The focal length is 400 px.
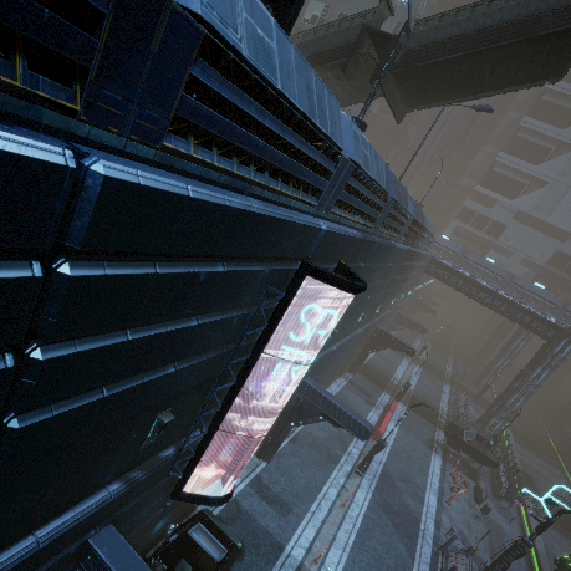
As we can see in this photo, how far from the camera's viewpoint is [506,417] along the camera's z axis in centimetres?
3781

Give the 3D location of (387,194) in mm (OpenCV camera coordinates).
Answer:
(3129, -2807, 13286)

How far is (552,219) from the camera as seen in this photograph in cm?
7092

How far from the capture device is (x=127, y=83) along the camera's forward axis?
3.40 metres

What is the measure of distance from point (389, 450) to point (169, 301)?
1018 inches

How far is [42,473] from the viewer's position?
4974 mm

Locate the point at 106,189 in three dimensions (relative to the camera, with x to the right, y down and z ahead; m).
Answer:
(-1.50, -0.79, 3.23)

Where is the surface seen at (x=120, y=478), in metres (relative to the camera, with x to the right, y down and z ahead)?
(-3.32, 3.88, 7.40)

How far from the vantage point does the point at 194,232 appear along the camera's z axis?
4.63 meters

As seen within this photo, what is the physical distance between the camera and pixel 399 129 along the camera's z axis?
2471 inches

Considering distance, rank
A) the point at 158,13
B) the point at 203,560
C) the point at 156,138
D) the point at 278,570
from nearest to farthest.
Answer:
the point at 158,13
the point at 156,138
the point at 203,560
the point at 278,570

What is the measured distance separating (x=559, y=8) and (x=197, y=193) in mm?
15886

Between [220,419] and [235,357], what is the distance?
4.78ft

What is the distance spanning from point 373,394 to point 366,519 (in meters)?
15.3

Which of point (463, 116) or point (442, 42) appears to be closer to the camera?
point (442, 42)

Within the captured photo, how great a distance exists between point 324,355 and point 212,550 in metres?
9.97

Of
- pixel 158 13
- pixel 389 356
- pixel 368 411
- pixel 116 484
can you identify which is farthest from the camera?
pixel 389 356

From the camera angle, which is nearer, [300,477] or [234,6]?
[234,6]

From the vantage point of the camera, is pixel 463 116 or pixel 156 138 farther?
pixel 463 116

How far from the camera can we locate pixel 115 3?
9.79ft

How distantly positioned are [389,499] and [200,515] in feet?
43.4

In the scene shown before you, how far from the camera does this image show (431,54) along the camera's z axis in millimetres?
15809

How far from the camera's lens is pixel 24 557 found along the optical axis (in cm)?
537
